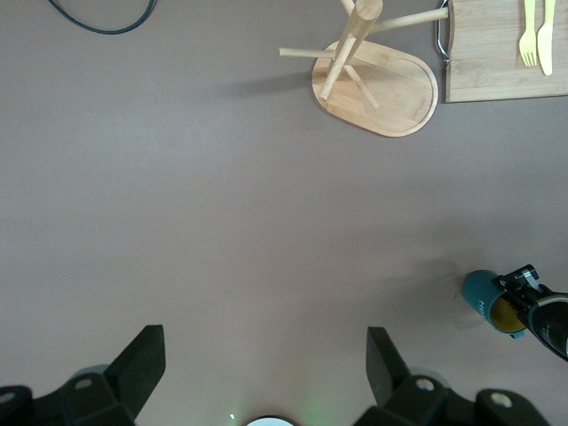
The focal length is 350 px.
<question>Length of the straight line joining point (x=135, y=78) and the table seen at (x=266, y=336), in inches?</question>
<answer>approximately 21.2 inches</answer>
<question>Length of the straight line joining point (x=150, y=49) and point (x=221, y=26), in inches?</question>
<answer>approximately 5.1 inches</answer>
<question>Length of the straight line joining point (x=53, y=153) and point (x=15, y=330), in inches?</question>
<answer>approximately 14.7 inches</answer>
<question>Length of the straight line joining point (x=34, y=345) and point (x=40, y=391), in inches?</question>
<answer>approximately 4.2 inches</answer>
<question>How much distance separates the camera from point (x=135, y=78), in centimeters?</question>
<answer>approximately 59.6 centimeters</answer>
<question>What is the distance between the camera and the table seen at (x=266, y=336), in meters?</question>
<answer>approximately 0.685 meters</answer>
